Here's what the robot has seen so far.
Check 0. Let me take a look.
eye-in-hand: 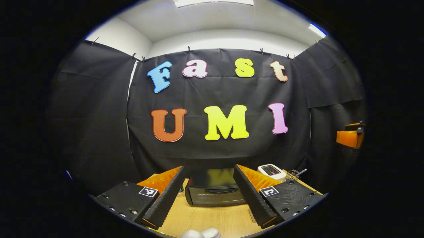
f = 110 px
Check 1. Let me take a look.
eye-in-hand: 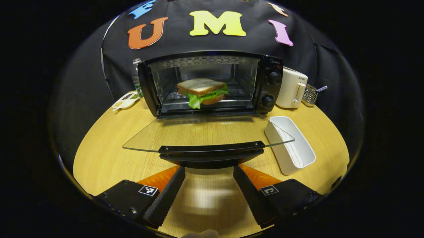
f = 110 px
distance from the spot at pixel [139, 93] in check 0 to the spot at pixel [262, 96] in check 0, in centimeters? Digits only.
113.6
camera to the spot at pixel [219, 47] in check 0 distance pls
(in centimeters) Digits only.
90.3
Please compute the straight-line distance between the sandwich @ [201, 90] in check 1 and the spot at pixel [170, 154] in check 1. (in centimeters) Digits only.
18.0
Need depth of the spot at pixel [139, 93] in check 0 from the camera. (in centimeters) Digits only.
80.2
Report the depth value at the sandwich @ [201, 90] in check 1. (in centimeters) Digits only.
23.7
